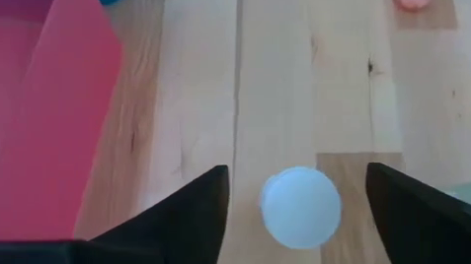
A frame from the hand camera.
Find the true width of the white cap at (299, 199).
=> 25 mm
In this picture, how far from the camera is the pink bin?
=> 176 mm
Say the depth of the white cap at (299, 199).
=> 103 mm
